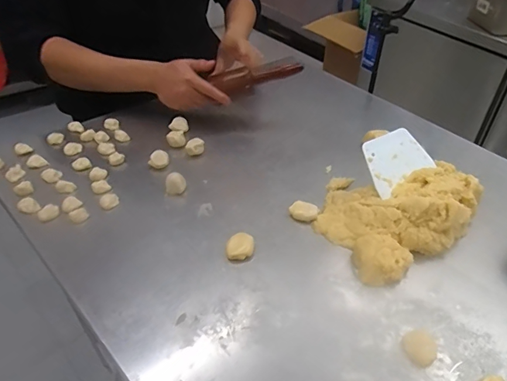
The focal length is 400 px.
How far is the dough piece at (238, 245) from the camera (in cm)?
59.8
